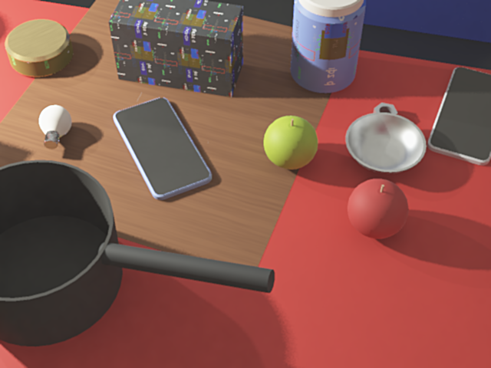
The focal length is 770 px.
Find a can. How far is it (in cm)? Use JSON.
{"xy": [39, 47], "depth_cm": 100.6}
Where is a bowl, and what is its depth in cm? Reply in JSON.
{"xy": [385, 142], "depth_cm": 94.3}
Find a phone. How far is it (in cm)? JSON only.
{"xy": [465, 118], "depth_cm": 96.4}
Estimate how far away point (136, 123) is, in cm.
95.7
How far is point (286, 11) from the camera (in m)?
2.279
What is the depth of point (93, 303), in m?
0.763
